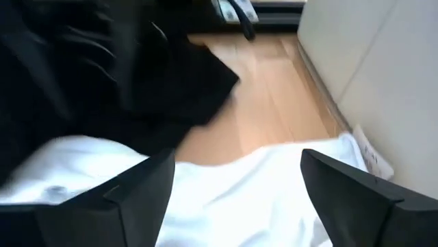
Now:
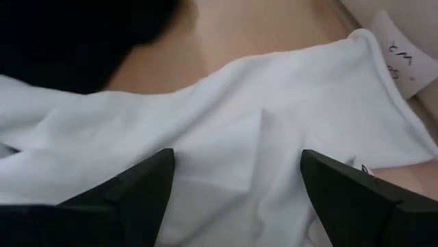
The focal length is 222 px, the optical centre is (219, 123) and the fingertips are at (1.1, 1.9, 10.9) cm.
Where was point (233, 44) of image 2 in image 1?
[261, 133]
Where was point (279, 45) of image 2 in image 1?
[293, 136]
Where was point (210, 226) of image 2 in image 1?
out of view
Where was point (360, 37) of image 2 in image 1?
[346, 139]
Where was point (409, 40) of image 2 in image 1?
[374, 148]
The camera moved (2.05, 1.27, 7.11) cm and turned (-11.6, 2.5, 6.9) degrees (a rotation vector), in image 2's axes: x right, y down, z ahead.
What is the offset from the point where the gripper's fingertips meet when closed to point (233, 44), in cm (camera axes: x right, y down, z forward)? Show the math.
In image 1: (261, 133)
Lens distortion: small
Without the rotation = (261, 133) rotated by (11.6, -2.5, -6.9) degrees = (250, 83)
Shift in y = 83 - 44 = 39 px
Pixels from centre = 83 - 123 = -40 px
Depth = (focal length * move down - pixels from centre * move ahead) / shift = (222 * 1.27 - (-40) * 7.11) / 39 = (281.94 - (-284.4)) / 39 = 566.34 / 39 = 14.5 cm
Right of the camera = (x - centre x) * depth / focal length = (233 - 219) * 14.5 / 222 = 0.9 cm
Down from the camera = (y - centre y) * depth / focal length = (44 - 123) * 14.5 / 222 = -5.2 cm
Offset = (right, down, depth) - fingertips = (0.9, -5.2, 14.5) - (1.1, 1.9, 10.9) = (-0.2, -7.1, 3.6) cm
Between the fingers? no
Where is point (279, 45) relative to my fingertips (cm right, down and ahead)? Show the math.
In image 1: (293, 136)
Lens distortion: small
Without the rotation = (293, 136) rotated by (11.6, -2.5, -6.9) degrees = (282, 83)
Shift in y = 83 - 45 = 38 px
Pixels from centre = 83 - 123 = -40 px
Depth = (focal length * move down - pixels from centre * move ahead) / shift = (222 * 1.27 - (-40) * 7.11) / 38 = (281.94 - (-284.4)) / 38 = 566.34 / 38 = 14.9 cm
Right of the camera = (x - centre x) * depth / focal length = (279 - 219) * 14.9 / 222 = 4.0 cm
Down from the camera = (y - centre y) * depth / focal length = (45 - 123) * 14.9 / 222 = -5.2 cm
Offset = (right, down, depth) - fingertips = (4.0, -5.2, 14.9) - (1.1, 1.9, 10.9) = (2.9, -7.1, 4.0) cm
Between the fingers? no
